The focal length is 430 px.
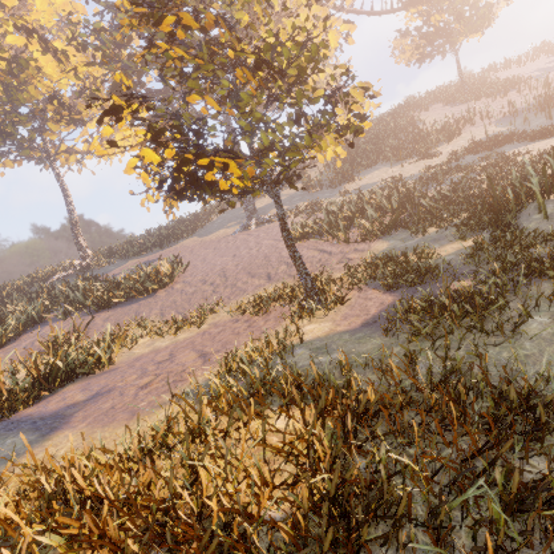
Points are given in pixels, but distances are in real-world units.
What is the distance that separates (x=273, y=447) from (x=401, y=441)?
112cm

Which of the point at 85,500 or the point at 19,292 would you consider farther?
the point at 19,292

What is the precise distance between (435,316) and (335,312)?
2795 mm

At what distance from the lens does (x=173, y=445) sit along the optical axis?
4269 millimetres

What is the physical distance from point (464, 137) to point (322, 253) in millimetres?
19208

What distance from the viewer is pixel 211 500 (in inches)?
118

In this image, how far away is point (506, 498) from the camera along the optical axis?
8.72 feet

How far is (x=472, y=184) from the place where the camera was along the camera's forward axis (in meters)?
16.1

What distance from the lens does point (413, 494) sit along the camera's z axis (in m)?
3.12

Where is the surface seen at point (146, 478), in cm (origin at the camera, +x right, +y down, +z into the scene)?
(-113, 177, 368)

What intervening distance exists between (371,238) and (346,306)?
5.14m

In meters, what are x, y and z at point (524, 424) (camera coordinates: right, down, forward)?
(2.10, 1.26, 3.40)

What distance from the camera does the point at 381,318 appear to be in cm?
698

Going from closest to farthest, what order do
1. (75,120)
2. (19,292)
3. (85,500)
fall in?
(85,500) < (19,292) < (75,120)

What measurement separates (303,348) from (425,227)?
23.1 feet

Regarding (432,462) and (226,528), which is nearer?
(226,528)

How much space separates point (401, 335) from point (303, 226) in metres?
10.8

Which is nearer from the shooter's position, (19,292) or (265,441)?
(265,441)

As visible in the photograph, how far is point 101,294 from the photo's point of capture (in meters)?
16.4

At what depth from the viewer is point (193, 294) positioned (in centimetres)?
1506

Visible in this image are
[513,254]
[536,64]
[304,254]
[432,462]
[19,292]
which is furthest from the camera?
[536,64]

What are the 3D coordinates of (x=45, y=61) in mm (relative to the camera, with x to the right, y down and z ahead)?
(-14986, -13921, 29826)

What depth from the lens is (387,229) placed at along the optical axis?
46.1ft
